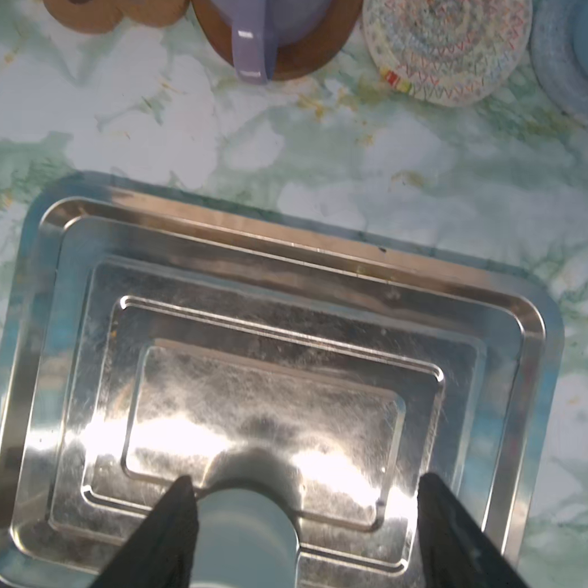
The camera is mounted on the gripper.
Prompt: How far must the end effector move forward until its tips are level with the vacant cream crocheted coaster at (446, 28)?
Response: 0.225 m

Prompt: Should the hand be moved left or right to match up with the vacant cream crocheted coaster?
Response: right

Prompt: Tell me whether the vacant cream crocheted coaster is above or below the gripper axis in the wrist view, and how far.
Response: up: 0.114 m

